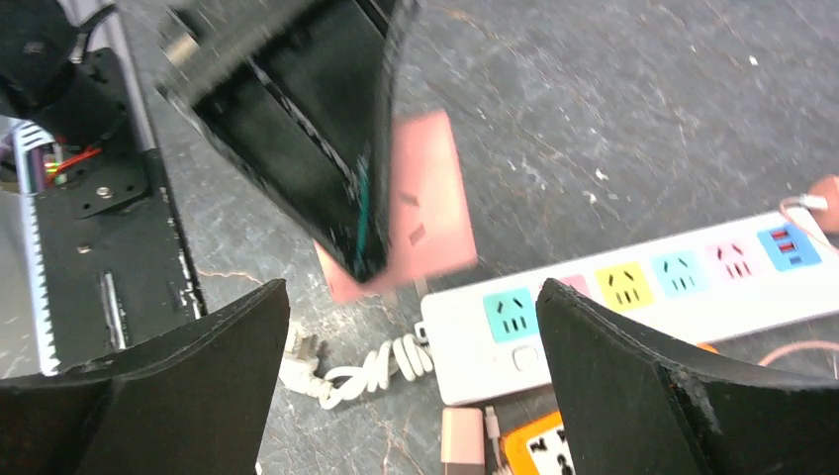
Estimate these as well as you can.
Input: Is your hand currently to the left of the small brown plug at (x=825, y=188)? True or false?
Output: true
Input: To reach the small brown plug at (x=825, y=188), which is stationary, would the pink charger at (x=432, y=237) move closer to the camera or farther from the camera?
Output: farther
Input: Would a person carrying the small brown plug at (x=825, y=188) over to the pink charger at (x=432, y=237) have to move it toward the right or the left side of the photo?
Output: left
